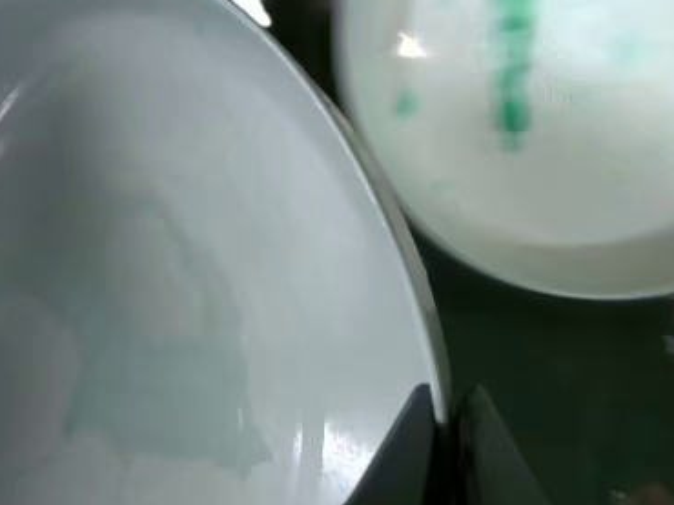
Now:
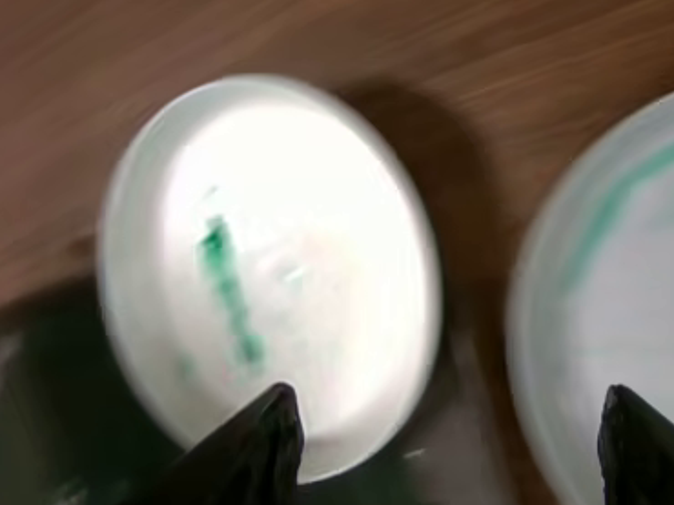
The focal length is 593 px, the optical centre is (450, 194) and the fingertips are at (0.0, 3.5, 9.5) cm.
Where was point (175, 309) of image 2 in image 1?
[423, 29]
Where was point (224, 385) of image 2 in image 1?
[457, 146]
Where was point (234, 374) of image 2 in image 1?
[477, 137]
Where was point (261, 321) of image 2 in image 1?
[546, 86]
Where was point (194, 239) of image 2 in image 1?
out of view
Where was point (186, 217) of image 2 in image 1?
out of view
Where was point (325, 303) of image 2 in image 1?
[658, 93]
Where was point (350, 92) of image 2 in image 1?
out of view
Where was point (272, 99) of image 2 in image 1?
out of view
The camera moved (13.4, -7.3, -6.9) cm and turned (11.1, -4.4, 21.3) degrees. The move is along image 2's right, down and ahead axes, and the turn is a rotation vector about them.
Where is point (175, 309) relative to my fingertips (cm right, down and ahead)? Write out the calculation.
Same point in image 1: (423, 29)
Lens distortion: small
With the camera's turn undone = (423, 29) rotated by (-11.1, 4.4, -21.3) degrees = (432, 158)
Disparity in x = 432 - 175 = 257 px
Pixels from centre = 432 - 450 = -18 px
Depth = (focal length · move right - pixels from centre · move ahead) / disparity = (593 · 13.4 - (-18) · (-6.9)) / 257 = (7946.2 - 124.2) / 257 = 7822 / 257 = 30.4 cm
Right of the camera = (x - centre x) · depth / focal length = (175 - 450) · 30.4 / 593 = -14.1 cm
Down from the camera = (y - centre y) · depth / focal length = (309 - 194) · 30.4 / 593 = 5.9 cm
From the fingertips = (right, down, depth) - fingertips = (-14.1, 5.9, 30.4) - (0.0, 3.5, 9.5) = (-14.1, 2.4, 20.9) cm
Between the fingers? no
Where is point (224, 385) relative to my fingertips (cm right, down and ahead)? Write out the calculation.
Same point in image 1: (457, 146)
Lens distortion: small
With the camera's turn undone = (457, 146) rotated by (-11.1, 4.4, -21.3) degrees = (505, 251)
Disparity in x = 505 - 224 = 281 px
Pixels from centre = 505 - 450 = 55 px
Depth = (focal length · move right - pixels from centre · move ahead) / disparity = (593 · 13.4 - 55 · (-6.9)) / 281 = (7946.2 - (-379.5)) / 281 = 8325.7 / 281 = 29.6 cm
Right of the camera = (x - centre x) · depth / focal length = (224 - 450) · 29.6 / 593 = -11.3 cm
Down from the camera = (y - centre y) · depth / focal length = (385 - 194) · 29.6 / 593 = 9.5 cm
From the fingertips = (right, down, depth) - fingertips = (-11.3, 9.5, 29.6) - (0.0, 3.5, 9.5) = (-11.3, 6.0, 20.1) cm
Between the fingers? no
